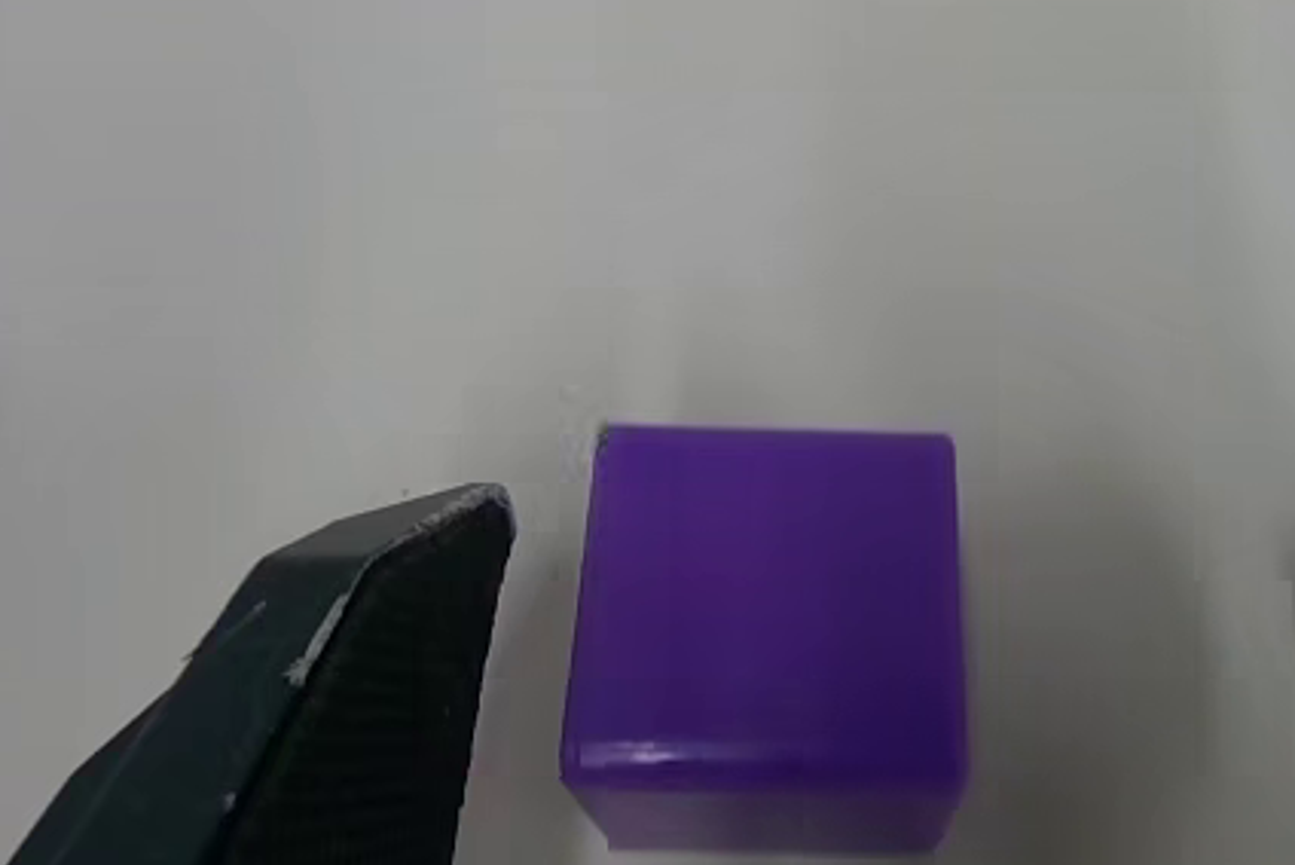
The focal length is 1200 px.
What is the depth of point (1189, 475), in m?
0.125
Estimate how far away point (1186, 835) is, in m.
0.106
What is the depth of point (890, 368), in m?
0.131
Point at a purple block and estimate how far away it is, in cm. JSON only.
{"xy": [765, 701], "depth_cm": 8.6}
